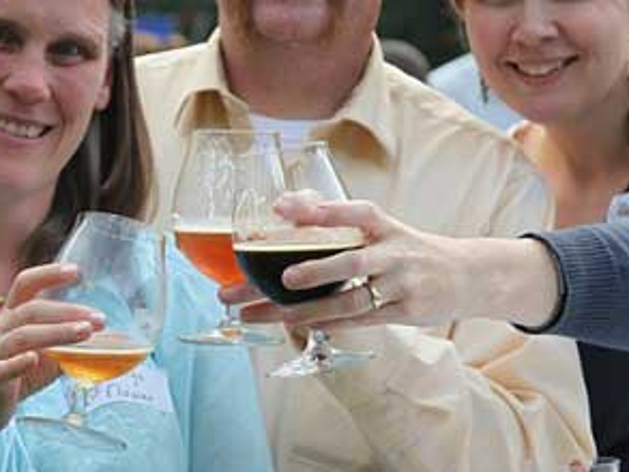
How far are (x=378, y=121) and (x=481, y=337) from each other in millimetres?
565

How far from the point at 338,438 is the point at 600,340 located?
704 mm

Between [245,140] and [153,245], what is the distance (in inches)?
7.7

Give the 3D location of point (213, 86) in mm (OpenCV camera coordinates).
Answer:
(-203, -300, 3389)

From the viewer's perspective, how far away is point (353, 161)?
3317 millimetres

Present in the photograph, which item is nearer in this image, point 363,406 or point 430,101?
point 363,406

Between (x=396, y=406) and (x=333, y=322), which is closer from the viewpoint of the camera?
(x=333, y=322)

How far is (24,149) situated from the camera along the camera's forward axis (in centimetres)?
253

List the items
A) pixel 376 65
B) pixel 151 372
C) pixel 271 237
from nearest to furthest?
pixel 271 237 < pixel 151 372 < pixel 376 65

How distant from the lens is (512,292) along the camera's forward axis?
2.35 metres

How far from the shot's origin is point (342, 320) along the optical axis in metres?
2.18

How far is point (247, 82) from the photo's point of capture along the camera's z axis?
11.4 ft

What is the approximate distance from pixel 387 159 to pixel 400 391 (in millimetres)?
784

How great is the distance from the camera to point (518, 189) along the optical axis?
319 cm

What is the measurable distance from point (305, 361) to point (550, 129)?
4.43 ft

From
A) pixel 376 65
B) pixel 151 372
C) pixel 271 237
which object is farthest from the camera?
pixel 376 65

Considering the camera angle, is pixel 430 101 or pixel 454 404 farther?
pixel 430 101

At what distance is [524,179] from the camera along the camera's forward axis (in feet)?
10.5

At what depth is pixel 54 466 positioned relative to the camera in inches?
96.3

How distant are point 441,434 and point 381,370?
16cm

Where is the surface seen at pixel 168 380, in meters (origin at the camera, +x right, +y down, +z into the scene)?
(-0.22, 0.22, 2.60)

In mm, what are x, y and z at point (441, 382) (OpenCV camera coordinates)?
(198, 230, 2650)

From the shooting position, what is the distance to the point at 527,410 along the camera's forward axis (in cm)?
282
